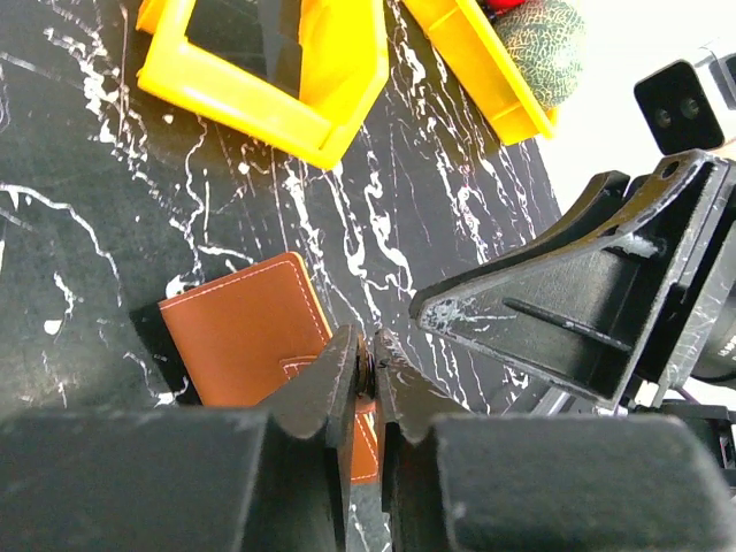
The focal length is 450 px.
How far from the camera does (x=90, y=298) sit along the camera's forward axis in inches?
7.86

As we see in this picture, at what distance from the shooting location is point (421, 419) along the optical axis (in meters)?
0.08

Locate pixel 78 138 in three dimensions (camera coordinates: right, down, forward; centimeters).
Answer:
(-13.8, -6.7, 21.1)

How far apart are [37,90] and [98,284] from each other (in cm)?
9.4

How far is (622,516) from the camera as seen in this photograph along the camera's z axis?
29 mm

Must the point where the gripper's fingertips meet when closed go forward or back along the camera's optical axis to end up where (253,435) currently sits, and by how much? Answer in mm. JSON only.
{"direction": "back", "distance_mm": 110}

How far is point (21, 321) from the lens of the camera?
180 mm

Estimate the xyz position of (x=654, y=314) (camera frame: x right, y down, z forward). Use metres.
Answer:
(0.105, 0.013, 0.163)

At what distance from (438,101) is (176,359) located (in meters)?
0.37

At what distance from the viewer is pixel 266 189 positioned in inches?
11.16

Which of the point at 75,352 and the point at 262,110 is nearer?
the point at 75,352

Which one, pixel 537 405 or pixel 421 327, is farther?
pixel 537 405

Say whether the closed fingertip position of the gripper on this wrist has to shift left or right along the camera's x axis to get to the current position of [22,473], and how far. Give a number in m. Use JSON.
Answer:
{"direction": "left", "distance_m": 0.022}

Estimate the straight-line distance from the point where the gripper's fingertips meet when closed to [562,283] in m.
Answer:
0.09

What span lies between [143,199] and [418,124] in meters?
0.28

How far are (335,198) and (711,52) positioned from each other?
221 millimetres

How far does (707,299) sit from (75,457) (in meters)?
0.20

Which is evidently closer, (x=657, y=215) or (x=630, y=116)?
(x=657, y=215)

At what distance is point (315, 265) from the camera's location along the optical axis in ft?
0.98

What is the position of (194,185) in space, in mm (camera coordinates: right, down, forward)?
(-97, -53, 249)

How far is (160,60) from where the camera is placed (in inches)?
8.10

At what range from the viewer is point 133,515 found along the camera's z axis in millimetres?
29

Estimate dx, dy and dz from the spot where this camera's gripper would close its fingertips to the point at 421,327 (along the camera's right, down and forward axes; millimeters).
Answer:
(23, 0, 36)

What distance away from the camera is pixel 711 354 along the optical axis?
0.590ft

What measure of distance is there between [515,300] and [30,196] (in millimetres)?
211

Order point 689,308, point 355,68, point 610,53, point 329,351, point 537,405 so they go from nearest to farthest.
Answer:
point 329,351, point 689,308, point 355,68, point 537,405, point 610,53

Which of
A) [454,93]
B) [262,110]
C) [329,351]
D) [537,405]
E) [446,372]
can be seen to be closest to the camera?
[329,351]
